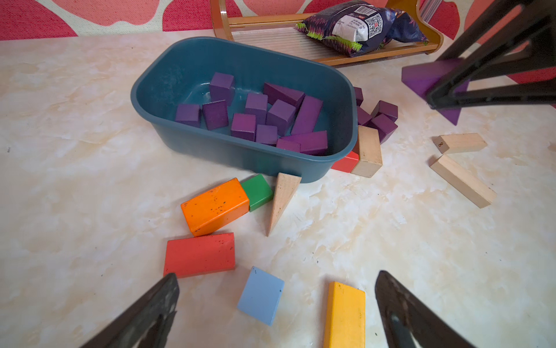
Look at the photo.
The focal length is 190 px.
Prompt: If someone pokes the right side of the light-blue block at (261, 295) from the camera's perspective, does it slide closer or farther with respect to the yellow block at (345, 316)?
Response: Farther

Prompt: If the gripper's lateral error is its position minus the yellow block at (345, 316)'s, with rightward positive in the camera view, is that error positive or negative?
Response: Negative

